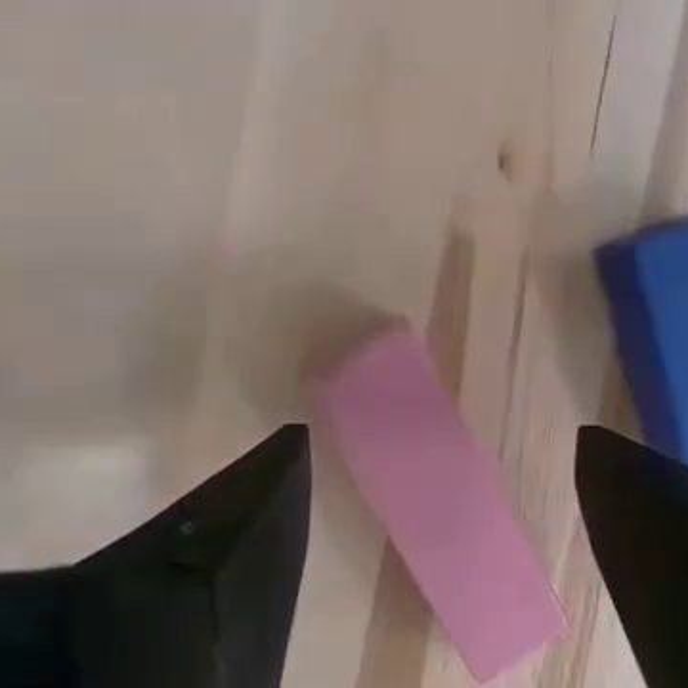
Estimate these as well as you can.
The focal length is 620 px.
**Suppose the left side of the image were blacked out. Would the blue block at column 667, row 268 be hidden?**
no

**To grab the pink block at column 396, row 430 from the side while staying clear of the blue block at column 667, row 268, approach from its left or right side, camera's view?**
left

